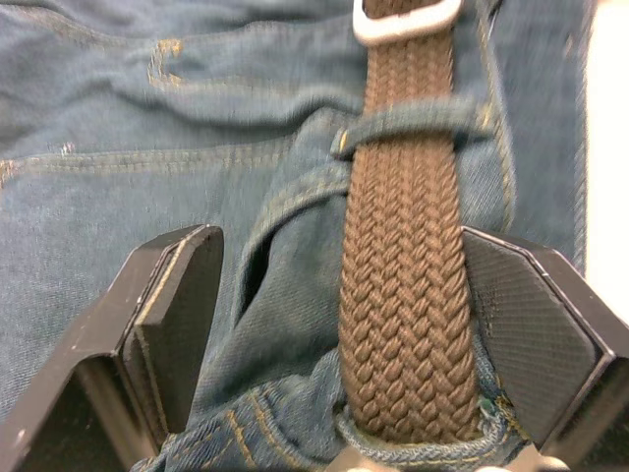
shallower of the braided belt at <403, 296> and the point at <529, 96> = the braided belt at <403, 296>
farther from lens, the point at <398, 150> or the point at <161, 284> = the point at <398, 150>
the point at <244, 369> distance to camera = 0.102 metres
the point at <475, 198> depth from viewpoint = 0.104 metres
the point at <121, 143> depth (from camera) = 0.199 metres
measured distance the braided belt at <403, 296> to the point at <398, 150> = 0.043 metres
